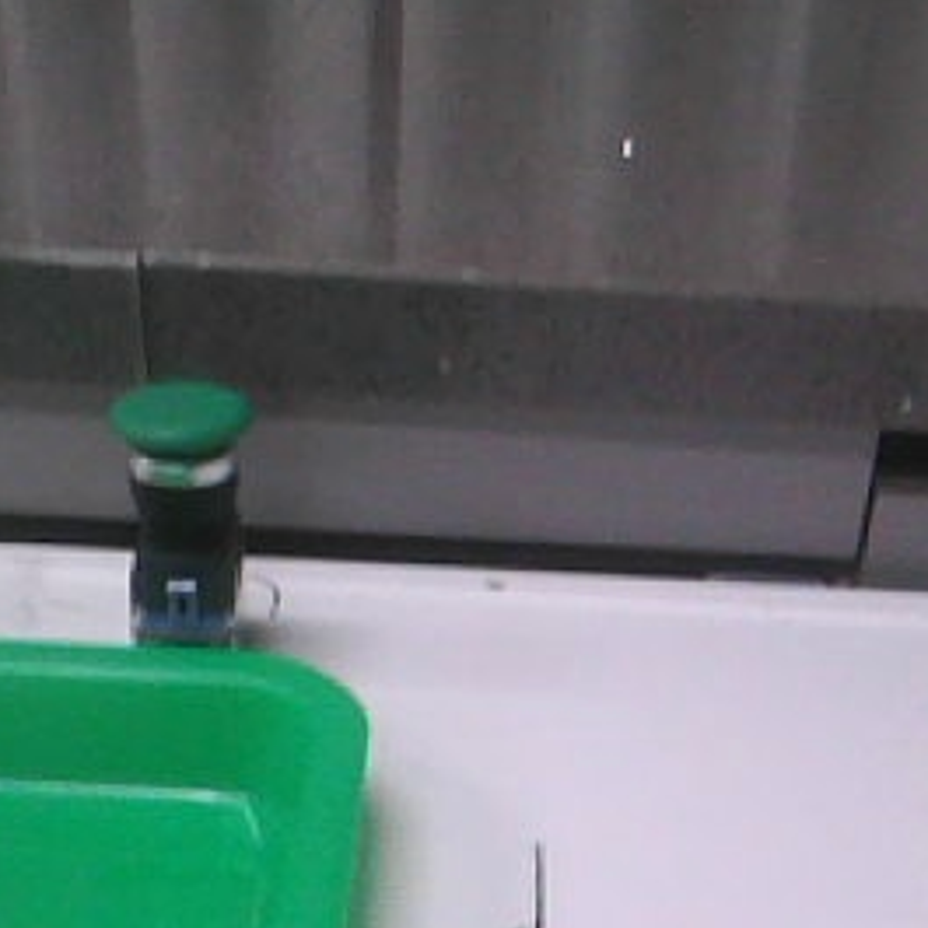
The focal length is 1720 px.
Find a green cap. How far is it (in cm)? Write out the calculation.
Location: (169, 421)
Opposite edges: (113, 421), (250, 421)
Apparent size = 250 - 113 = 137 px
Actual size ≈ 3.6 cm
Depth = focal length * actual size / apparent size = 1720 * 3.6 / 137 = 45.2 cm
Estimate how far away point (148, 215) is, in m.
0.545
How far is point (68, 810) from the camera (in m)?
0.428
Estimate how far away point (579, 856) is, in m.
0.425
